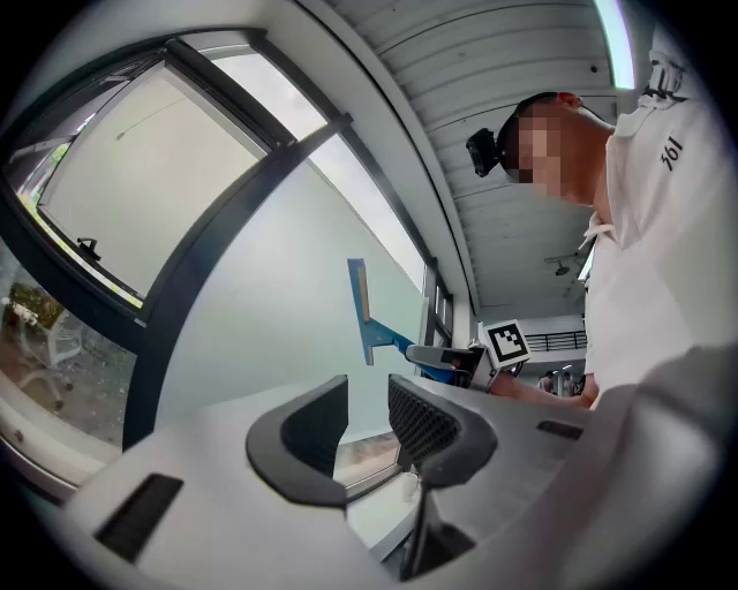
When the point at (x=504, y=337) and the point at (x=414, y=151) are compared by camera distance, the farther is the point at (x=414, y=151).
The z-distance from the camera to the point at (x=262, y=287) is 0.554 m.
Of the point at (x=226, y=158) and the point at (x=449, y=345), nearest the camera position is the point at (x=226, y=158).
The Euclidean distance from the point at (x=430, y=428) to the point at (x=262, y=287) measures 0.631 m.
The distance from the camera to the point at (x=430, y=428) is 0.062 m.
